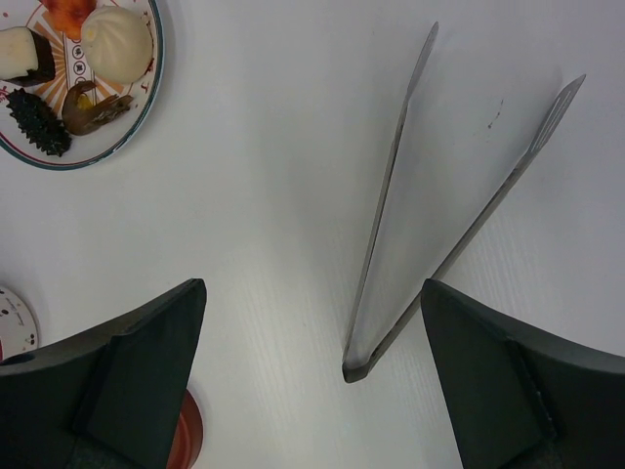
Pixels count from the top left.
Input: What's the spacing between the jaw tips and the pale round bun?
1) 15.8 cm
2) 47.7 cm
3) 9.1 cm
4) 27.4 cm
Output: 4
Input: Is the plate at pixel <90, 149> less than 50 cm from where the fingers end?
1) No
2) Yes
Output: 2
